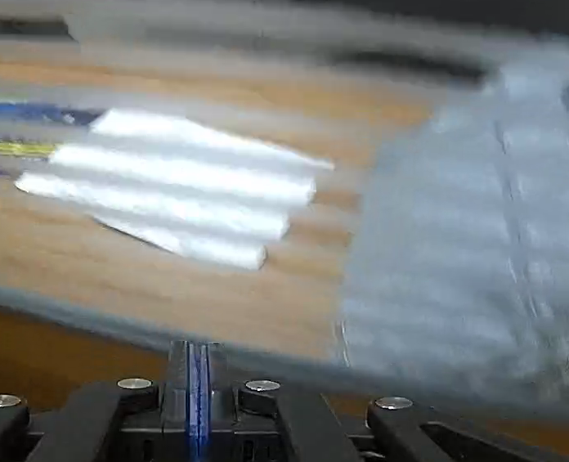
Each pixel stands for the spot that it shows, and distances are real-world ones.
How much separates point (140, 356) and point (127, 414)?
269 mm

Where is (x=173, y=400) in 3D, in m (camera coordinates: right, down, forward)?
(-0.020, 0.032, 0.110)

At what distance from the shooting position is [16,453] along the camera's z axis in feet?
0.28

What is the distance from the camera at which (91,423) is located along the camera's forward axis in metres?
0.09

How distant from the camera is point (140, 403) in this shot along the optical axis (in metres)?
0.11

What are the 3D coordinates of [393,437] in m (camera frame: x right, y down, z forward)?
(0.018, 0.032, 0.091)

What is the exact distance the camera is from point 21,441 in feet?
0.28

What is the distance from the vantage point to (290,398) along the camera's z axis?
0.349ft

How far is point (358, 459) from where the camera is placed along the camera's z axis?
8.3cm

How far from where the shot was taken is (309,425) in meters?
0.09

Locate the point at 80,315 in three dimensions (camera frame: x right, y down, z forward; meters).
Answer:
(-0.124, 0.053, 0.354)

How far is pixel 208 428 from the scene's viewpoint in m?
0.11

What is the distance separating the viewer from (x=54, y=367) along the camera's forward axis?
395 millimetres
